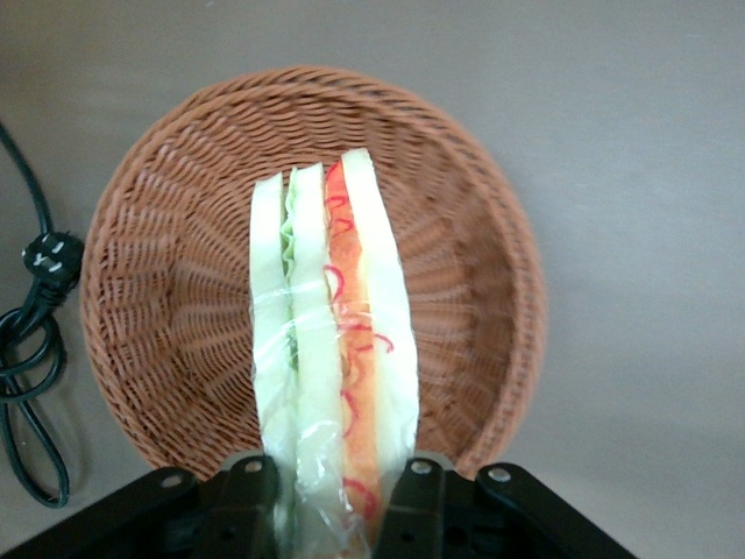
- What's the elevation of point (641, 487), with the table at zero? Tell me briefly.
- It's 0.0 centimetres up.
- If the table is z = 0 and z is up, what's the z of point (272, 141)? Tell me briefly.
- Its height is 2.2 centimetres.
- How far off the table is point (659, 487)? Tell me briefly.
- It's 0.0 centimetres up.
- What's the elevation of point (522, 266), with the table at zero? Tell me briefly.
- Its height is 6.0 centimetres.
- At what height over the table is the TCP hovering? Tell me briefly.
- I'd estimate 16.5 centimetres.
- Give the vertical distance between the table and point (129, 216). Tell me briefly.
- It's 4.6 centimetres up.
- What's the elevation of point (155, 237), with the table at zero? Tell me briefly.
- It's 2.7 centimetres up.
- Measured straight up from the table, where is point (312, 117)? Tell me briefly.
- It's 3.8 centimetres up.
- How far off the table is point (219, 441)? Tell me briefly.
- Its height is 2.5 centimetres.
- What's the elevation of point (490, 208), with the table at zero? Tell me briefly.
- Its height is 6.1 centimetres.
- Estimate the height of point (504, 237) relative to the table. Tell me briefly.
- Its height is 6.0 centimetres.
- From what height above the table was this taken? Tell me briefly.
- It's 31.8 centimetres up.
